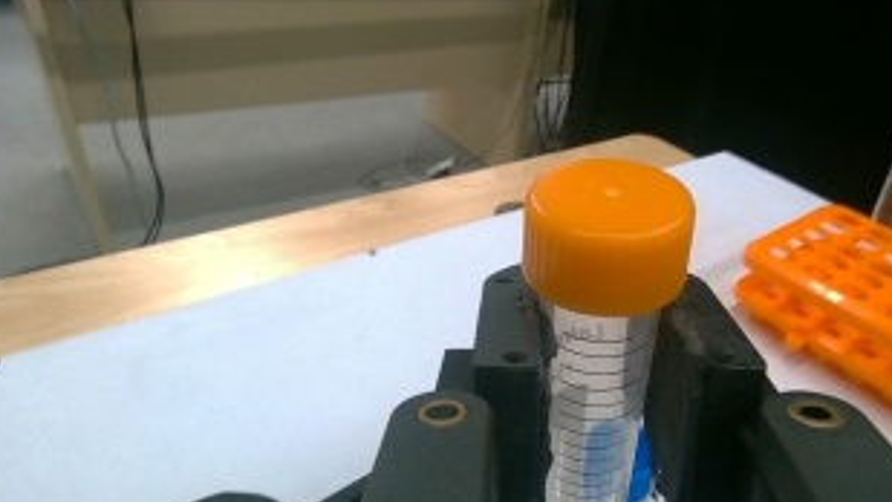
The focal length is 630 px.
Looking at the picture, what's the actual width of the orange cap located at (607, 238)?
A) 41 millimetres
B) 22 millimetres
B
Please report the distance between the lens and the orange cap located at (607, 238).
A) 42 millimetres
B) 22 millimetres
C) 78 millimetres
C
